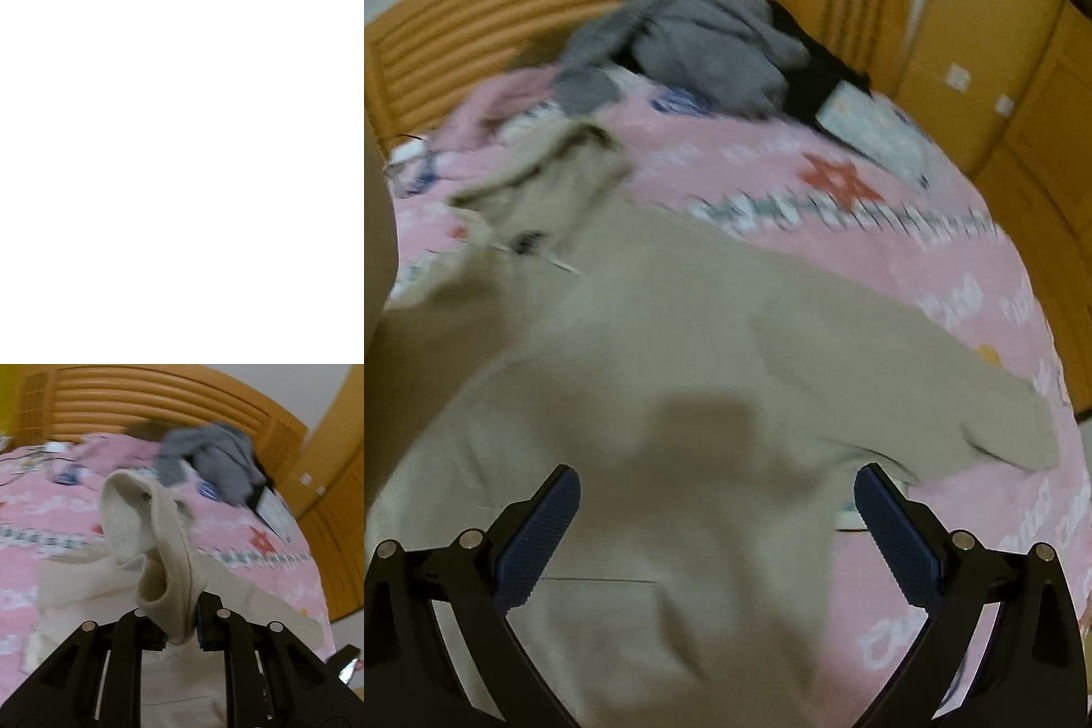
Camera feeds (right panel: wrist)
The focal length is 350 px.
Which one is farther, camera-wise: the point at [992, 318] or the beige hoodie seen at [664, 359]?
point at [992, 318]
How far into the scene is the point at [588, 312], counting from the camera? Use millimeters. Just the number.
357
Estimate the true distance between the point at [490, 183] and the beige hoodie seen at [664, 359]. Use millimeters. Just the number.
422
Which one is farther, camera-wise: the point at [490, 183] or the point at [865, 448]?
point at [490, 183]
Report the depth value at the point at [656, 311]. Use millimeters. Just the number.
362
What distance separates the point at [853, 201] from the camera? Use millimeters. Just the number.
480
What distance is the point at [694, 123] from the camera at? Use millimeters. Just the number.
487
